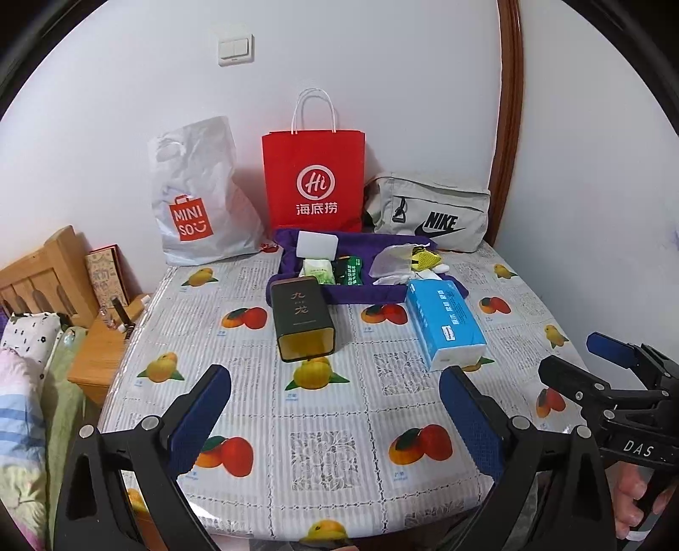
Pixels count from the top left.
The z-distance from the camera to the dark green tin at pixel (304, 316) is 362mm.
The grey Nike pouch at pixel (429, 212) lies at roughly 594mm from the camera.
The white Miniso bag at pixel (200, 204) is more remote from the camera than the fruit-print tablecloth at pixel (331, 445) by 170mm.
The camera sees the white sponge at pixel (317, 245) at a depth of 534mm.
The 3D distance between point (461, 115) and the red paper bag at pixel (314, 182) comes to 514mm.
The direct distance between the white sponge at pixel (317, 245) and point (385, 96) works out to 456mm.
Measured from the camera, the farther of point (392, 357) and the purple cloth tray at pixel (365, 295) is the purple cloth tray at pixel (365, 295).
